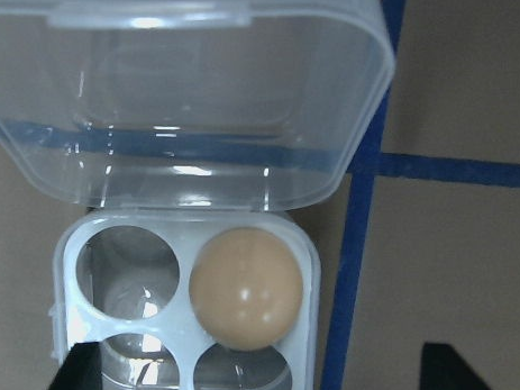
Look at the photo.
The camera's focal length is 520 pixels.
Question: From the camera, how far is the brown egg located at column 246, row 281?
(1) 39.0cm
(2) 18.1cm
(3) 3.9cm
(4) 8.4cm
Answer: (2) 18.1cm

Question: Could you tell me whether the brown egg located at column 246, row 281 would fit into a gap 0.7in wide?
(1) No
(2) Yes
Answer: (1) No

